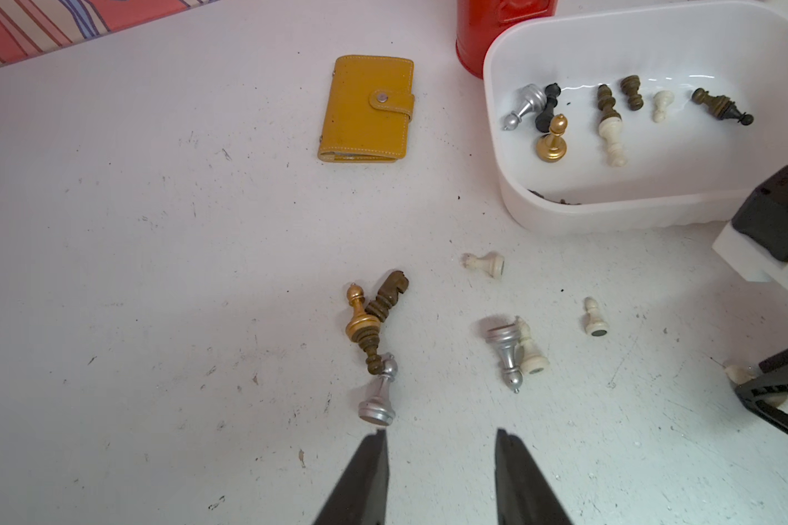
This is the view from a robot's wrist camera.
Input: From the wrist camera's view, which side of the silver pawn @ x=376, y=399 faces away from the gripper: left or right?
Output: left
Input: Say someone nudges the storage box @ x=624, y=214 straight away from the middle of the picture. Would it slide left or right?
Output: right
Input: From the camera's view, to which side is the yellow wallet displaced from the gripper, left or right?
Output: left
